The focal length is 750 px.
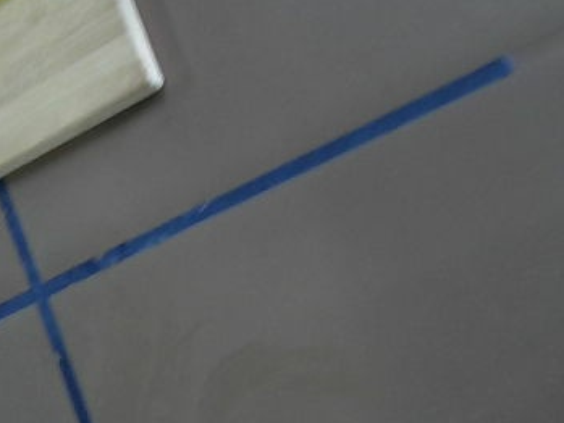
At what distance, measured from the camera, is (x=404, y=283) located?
1.309 ft

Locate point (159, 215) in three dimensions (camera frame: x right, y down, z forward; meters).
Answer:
(-0.075, 0.002, 0.452)

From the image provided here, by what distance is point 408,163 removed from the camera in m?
0.398

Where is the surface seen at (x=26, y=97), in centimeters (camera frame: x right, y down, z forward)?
(-16.1, -7.2, 46.7)

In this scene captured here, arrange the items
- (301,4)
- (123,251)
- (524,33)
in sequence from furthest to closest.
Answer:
(123,251), (301,4), (524,33)

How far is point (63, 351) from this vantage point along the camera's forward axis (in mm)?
476

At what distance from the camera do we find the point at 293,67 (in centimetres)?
42.0

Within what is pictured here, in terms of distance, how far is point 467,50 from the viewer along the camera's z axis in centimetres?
38.7

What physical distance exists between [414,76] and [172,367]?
0.723ft

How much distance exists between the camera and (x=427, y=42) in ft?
1.294

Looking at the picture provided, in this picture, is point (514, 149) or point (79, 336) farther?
point (79, 336)

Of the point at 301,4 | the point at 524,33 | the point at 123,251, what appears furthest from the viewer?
the point at 123,251

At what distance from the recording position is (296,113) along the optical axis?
1.376 ft

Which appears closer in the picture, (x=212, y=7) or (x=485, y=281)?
(x=485, y=281)

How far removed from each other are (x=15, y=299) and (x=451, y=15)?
325mm

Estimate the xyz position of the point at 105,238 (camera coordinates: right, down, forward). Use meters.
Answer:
(-0.111, 0.017, 0.466)

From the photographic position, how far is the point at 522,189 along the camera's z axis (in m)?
0.378

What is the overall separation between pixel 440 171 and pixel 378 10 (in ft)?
0.306

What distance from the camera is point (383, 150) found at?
1.319 feet

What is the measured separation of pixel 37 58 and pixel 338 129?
7.84 inches

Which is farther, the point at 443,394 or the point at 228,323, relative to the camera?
the point at 228,323

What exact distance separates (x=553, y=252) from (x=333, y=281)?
0.114 m

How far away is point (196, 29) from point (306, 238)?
0.459ft
